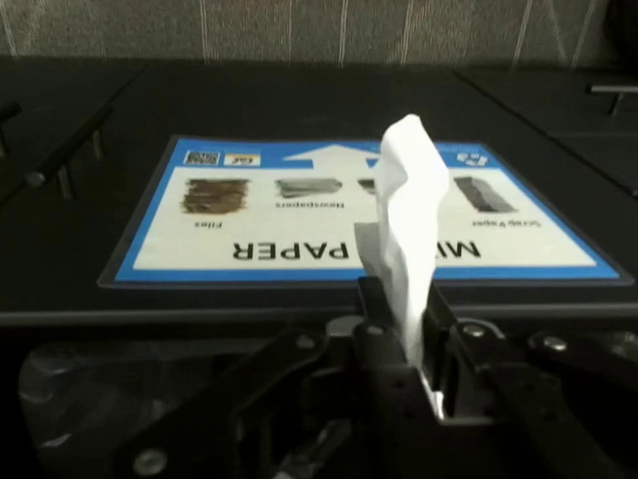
**Which one is deeper in the image, the spot at pixel (510, 170) or the paper strip at (409, 200)? Use a full sentence.**
Of the paper strip at (409, 200) and the spot at pixel (510, 170), the camera is farther from the spot at pixel (510, 170).

**Is the camera closer to the spot at pixel (456, 218) than to the spot at pixel (525, 62)? Answer yes or no.**
yes

**Roughly how far is the paper strip at (409, 200) from the spot at pixel (510, 170) in the actual scene, in cm? Use a full sentence.**
Going straight from the paper strip at (409, 200) to the spot at pixel (510, 170) covers 30.0 centimetres.

**What's the camera's distance to the spot at pixel (529, 197), in cm? Use a full sentence.**
The spot at pixel (529, 197) is at a depth of 36.7 centimetres.

